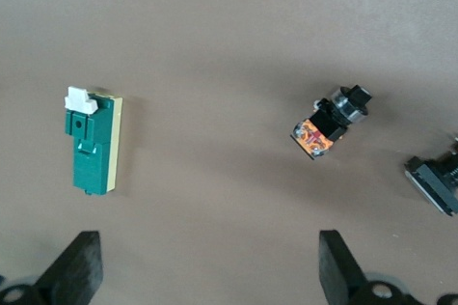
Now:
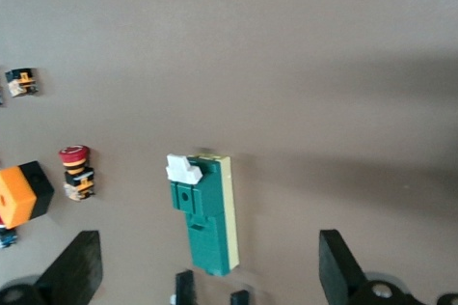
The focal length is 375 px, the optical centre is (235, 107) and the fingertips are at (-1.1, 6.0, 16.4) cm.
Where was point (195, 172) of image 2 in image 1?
[92, 104]
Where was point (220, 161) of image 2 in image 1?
[114, 100]
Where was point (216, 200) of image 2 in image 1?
[106, 131]
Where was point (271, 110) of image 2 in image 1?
[164, 65]
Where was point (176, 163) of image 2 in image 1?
[76, 94]
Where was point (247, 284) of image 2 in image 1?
[118, 205]
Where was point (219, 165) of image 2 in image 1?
[113, 103]
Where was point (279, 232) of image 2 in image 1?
[153, 163]
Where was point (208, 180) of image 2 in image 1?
[102, 114]
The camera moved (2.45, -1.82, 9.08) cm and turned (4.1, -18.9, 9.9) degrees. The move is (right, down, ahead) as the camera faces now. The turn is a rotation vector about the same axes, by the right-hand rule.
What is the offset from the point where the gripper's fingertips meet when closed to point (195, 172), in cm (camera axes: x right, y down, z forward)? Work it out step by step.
Match in image 1: (92, 104)
Lens distortion: small
With the camera's turn undone = (92, 104) rotated by (-4.1, 18.9, -9.9) degrees = (225, 143)
Shift in x = 225 - 195 = 30 px
Pixels from centre = 225 - 235 = -10 px
Depth = (focal length * move right - pixels from centre * move ahead) / shift = (375 * 2.45 - (-10) * 9.08) / 30 = (918.75 - (-90.8)) / 30 = 1009.55 / 30 = 33.7 cm
Right of the camera = (x - centre x) * depth / focal length = (195 - 235) * 33.7 / 375 = -3.6 cm
Down from the camera = (y - centre y) * depth / focal length = (172 - 107) * 33.7 / 375 = 5.8 cm
Offset = (right, down, depth) - fingertips = (-3.6, 5.8, 33.7) - (-1.1, 6.0, 16.4) = (-2.5, -0.2, 17.3) cm
Between the fingers? no
